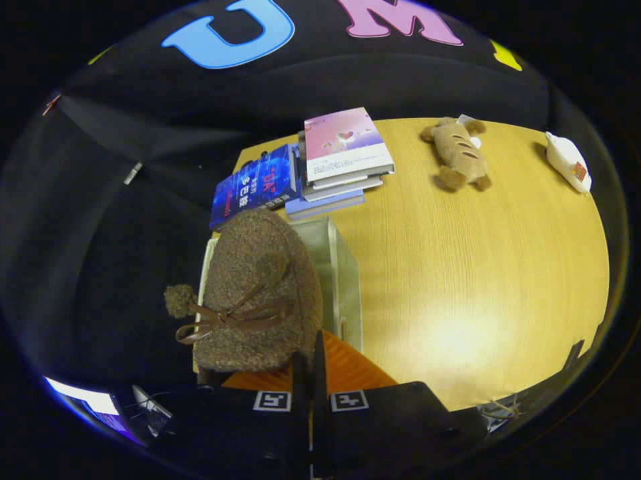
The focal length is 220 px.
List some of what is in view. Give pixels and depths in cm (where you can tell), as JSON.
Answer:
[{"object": "clear plastic storage box", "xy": [338, 273]}, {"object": "pale wooden table", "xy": [465, 267], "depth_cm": 32.4}, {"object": "thin brown leather bow", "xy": [224, 317], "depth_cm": 11.4}]

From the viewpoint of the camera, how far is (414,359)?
0.29m

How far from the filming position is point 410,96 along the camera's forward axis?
0.48 metres

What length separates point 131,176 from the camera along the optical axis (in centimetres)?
62.1

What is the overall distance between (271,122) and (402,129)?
42.9 centimetres

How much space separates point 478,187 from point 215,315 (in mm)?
501

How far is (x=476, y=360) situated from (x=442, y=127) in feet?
1.83

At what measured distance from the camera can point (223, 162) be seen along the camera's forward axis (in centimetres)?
82.2

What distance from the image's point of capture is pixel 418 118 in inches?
20.09

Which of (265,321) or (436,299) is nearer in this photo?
(265,321)

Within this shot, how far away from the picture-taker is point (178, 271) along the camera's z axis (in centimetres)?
81.8

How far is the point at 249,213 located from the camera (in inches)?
6.63

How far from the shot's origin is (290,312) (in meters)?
0.12

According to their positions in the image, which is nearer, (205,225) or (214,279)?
(214,279)

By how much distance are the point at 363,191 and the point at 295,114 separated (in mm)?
416

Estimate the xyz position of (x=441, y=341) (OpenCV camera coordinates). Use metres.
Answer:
(0.204, 0.191, 0.287)

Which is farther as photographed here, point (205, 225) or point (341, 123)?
point (205, 225)

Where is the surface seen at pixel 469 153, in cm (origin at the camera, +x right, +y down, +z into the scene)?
(30.3, -20.3, 33.3)
